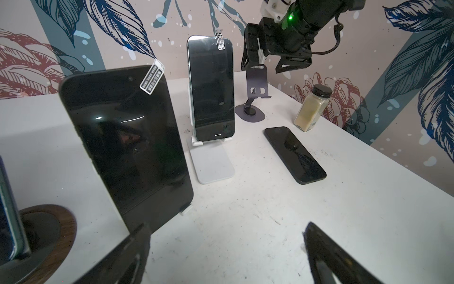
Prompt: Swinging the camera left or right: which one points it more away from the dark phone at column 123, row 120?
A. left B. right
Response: B. right

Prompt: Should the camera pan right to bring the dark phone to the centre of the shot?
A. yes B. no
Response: B. no

